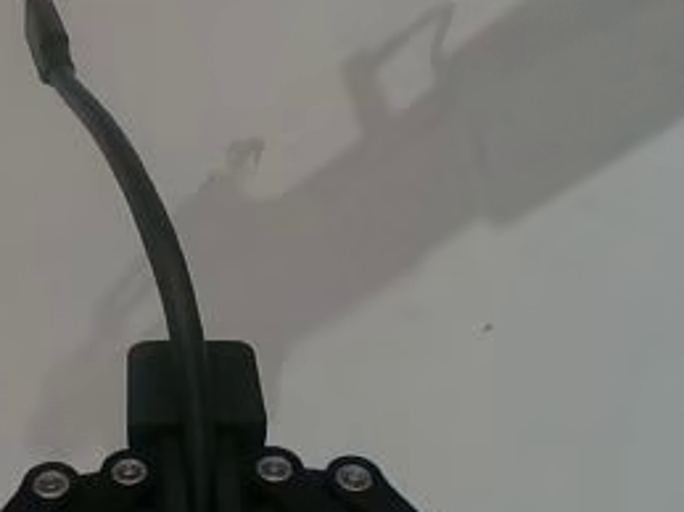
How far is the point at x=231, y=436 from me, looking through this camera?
around 16.2 centimeters
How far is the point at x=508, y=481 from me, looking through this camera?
around 29.0 centimeters
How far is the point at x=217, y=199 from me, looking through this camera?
around 39.8 centimeters
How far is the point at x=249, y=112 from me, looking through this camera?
around 41.4 centimeters
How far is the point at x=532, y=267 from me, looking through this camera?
around 31.9 centimeters
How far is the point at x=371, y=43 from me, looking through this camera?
around 40.0 centimeters
